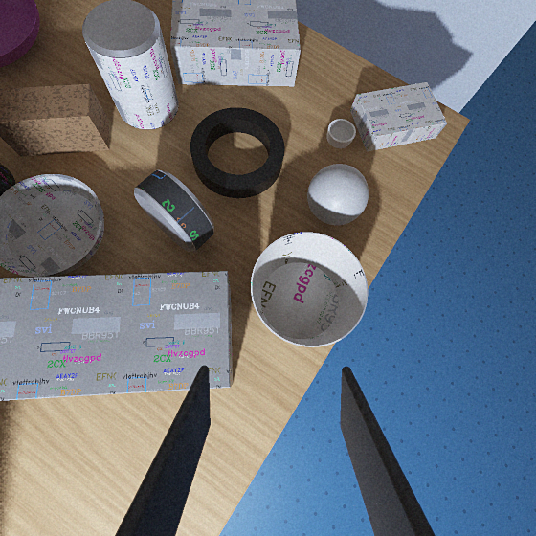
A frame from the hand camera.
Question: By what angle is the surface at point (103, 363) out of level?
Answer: about 0°

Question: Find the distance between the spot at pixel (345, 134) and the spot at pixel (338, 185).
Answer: about 13.1 centimeters

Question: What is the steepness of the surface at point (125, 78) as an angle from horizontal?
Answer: about 90°

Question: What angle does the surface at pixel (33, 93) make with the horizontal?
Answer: about 0°

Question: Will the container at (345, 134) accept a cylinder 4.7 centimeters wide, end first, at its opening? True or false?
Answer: false

